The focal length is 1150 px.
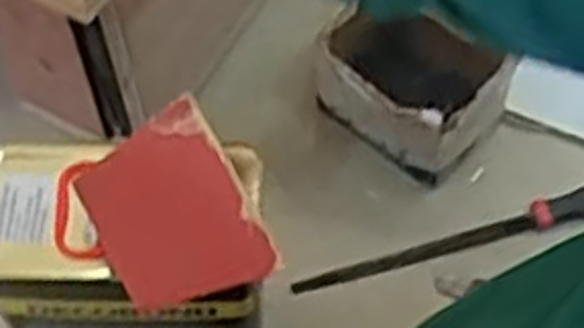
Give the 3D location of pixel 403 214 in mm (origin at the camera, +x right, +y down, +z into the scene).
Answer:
(90, 41, 932)

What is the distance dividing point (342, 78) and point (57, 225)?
28.8 centimetres

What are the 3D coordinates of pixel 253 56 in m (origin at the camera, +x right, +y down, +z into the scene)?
(-0.032, -0.089, 0.955)

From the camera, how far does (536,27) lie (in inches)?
18.94

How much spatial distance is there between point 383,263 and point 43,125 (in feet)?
0.964

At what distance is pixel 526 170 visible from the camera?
3.082 ft

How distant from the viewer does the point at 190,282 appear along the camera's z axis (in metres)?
0.619

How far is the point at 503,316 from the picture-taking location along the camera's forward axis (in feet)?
1.870

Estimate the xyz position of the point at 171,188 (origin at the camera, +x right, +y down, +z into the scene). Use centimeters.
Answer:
(-6.7, 1.4, 63.8)

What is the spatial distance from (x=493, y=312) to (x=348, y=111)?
14.21 inches

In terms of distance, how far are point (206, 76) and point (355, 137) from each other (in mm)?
134

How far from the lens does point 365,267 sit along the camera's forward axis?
906mm

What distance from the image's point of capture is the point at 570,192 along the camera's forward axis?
3.048ft

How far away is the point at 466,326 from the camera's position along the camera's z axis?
584mm

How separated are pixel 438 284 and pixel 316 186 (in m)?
0.132

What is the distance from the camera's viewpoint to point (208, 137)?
644 mm

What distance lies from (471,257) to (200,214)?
0.323 meters

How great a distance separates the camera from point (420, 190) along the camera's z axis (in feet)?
3.089
